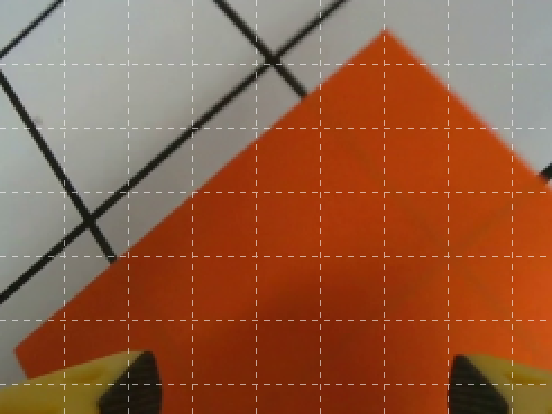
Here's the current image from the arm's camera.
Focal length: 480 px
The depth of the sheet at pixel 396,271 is 6.3 inches.
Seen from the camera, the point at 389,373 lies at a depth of 6.1 inches.
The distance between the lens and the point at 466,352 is 5.9 inches.
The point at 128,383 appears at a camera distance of 3.2 inches.
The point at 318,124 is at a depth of 7.0 inches.
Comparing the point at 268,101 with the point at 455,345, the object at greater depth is the point at 268,101.
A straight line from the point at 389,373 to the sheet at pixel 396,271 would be 1.3 inches long.
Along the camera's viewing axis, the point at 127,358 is 3.4 inches out.
